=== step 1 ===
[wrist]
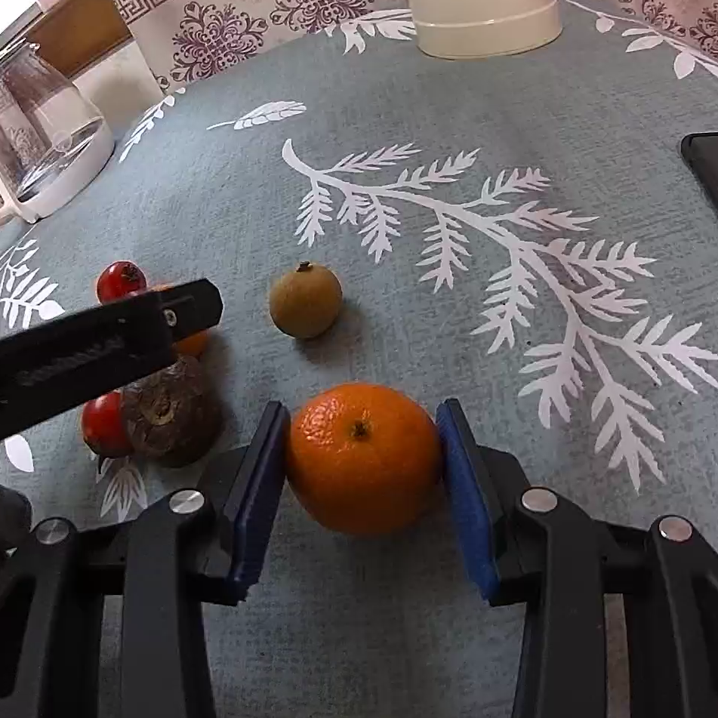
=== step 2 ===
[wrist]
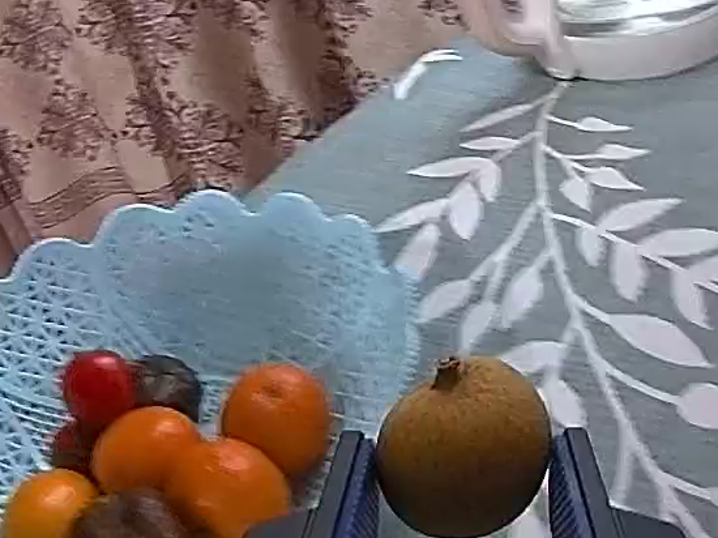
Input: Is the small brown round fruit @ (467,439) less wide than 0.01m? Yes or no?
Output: No
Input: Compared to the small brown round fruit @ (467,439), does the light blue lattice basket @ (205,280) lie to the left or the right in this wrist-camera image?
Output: Left
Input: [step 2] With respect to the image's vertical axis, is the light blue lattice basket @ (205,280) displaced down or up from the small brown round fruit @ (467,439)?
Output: Up
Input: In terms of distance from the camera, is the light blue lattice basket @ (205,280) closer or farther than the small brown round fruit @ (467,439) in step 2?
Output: Farther
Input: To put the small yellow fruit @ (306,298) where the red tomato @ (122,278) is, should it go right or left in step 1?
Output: Left
